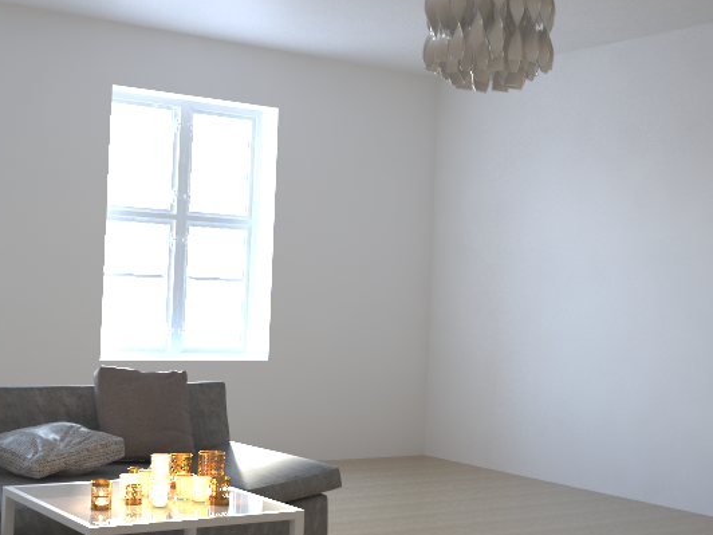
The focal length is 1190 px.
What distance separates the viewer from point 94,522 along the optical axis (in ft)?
10.6

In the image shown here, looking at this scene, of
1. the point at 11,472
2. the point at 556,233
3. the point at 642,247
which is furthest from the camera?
the point at 556,233

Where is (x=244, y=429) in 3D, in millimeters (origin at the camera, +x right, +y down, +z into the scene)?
(-745, 1079, 7908)

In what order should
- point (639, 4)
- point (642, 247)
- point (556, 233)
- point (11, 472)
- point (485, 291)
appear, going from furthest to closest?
point (485, 291), point (556, 233), point (642, 247), point (639, 4), point (11, 472)

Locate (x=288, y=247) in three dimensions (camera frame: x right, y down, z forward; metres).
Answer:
(-0.46, -0.14, 8.10)

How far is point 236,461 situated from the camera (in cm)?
477

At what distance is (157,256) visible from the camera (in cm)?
782

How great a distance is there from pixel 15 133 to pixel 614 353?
3.84 m

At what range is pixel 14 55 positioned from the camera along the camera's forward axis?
23.0 feet

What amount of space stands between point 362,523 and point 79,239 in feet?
8.43

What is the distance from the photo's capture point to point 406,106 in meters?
8.67

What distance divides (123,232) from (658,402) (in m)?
3.50

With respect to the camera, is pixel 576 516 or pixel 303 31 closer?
pixel 576 516

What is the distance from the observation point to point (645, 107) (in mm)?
7178

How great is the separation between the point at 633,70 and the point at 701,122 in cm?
65

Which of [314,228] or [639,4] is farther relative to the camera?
[314,228]

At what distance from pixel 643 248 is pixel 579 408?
3.66 ft

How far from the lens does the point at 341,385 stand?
27.4 feet

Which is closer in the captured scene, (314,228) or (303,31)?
(303,31)

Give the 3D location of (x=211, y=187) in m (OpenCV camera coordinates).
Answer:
(-0.99, -0.54, 8.05)

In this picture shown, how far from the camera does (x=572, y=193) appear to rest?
301 inches

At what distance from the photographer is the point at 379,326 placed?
28.0ft

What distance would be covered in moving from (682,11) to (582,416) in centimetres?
255
